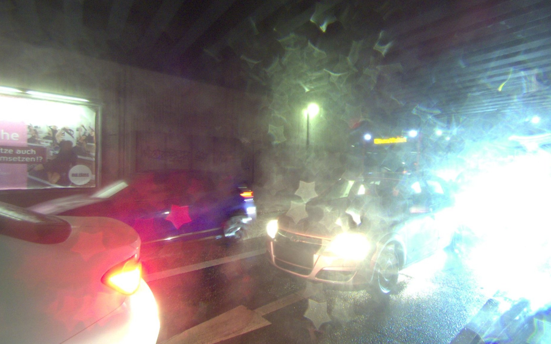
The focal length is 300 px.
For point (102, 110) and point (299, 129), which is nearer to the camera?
point (102, 110)

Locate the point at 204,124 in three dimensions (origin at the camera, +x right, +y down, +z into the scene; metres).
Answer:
(-2.95, -1.91, 12.25)

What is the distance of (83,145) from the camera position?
9291 mm

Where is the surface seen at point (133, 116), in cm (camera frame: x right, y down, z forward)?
(-501, -187, 1037)

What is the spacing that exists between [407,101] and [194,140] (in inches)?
513

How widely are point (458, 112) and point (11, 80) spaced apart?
2357 cm

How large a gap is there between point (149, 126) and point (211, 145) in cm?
260

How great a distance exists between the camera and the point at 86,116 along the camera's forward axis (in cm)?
932

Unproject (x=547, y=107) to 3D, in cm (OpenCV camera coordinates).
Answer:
(1658, -381, 1827)

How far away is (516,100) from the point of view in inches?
664

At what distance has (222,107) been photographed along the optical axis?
12808 millimetres

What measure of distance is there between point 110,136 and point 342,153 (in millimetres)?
13382

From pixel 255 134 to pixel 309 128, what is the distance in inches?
154

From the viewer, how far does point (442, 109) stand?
66.2 feet

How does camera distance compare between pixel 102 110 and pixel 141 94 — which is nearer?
pixel 102 110

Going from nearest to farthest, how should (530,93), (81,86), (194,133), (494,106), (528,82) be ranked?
(81,86) < (194,133) < (528,82) < (530,93) < (494,106)

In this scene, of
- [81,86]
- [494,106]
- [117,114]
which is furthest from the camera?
[494,106]

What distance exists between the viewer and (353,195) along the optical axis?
5.63 meters

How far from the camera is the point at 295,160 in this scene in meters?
16.0

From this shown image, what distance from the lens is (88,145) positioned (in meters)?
9.38

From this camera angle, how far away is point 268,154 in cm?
1468

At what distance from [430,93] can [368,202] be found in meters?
12.9

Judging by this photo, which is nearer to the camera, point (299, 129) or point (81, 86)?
point (81, 86)
